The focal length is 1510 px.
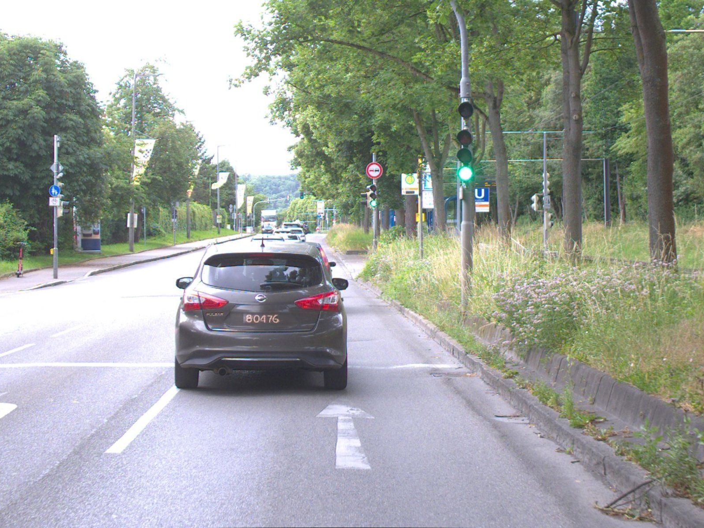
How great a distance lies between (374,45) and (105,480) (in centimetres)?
2673

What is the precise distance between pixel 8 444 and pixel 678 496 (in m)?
5.34

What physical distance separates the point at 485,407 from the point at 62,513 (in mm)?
6447

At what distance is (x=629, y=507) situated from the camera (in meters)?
8.64

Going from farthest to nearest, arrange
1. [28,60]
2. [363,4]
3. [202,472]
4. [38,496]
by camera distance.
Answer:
[28,60], [363,4], [202,472], [38,496]

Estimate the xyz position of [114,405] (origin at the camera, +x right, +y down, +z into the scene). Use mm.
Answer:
(-2270, 1341, 14396)

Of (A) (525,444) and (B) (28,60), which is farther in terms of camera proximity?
(B) (28,60)

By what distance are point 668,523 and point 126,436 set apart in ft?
16.5

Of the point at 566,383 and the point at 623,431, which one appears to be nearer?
the point at 623,431

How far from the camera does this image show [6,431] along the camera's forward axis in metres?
12.1

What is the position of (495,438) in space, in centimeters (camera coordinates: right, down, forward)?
(112, 136, 1184)

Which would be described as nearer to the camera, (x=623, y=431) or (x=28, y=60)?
(x=623, y=431)

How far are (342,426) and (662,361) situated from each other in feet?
8.81

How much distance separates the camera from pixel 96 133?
66.1 meters

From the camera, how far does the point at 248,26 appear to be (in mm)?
34766

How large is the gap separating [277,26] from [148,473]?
1004 inches

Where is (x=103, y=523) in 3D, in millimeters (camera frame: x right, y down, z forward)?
(-1371, 1422, 8298)

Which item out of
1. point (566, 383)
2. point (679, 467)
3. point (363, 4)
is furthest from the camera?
point (363, 4)

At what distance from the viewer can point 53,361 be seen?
19.2 m

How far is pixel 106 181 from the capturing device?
2631 inches

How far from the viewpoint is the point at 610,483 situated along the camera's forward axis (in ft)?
32.0

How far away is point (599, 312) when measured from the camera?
1445 centimetres

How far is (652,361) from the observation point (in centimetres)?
1166
